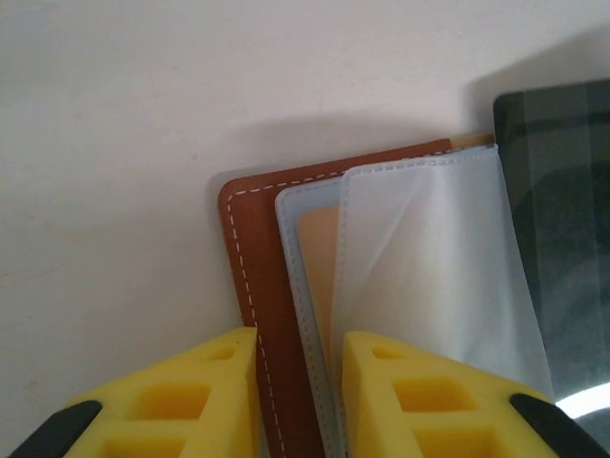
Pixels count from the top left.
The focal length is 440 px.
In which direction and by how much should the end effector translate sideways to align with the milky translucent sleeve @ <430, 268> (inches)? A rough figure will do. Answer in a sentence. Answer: In the left-right direction, the milky translucent sleeve @ <430, 268> is displaced from the claw by 1 inch to the right.
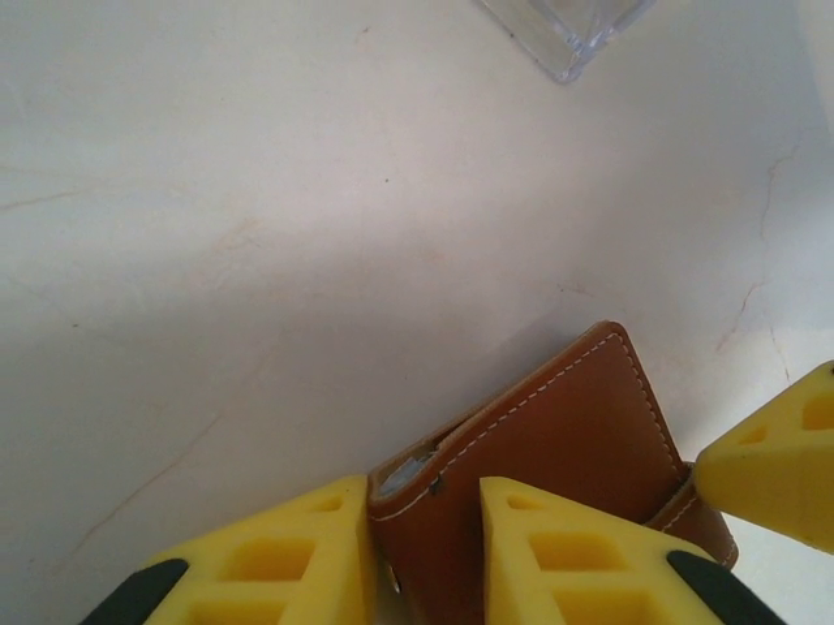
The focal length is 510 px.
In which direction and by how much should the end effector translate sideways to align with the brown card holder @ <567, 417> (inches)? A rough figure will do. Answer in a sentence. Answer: In the left-right direction, the brown card holder @ <567, 417> is displaced from the claw by 1 inch to the right.
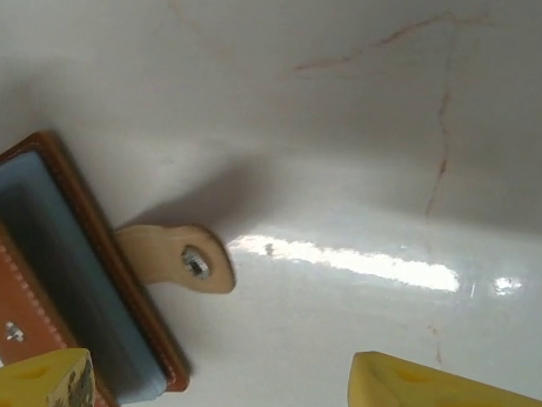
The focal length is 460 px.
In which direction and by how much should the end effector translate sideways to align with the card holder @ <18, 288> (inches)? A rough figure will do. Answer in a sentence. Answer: In the left-right direction, the card holder @ <18, 288> is displaced from the claw by 2 inches to the left.
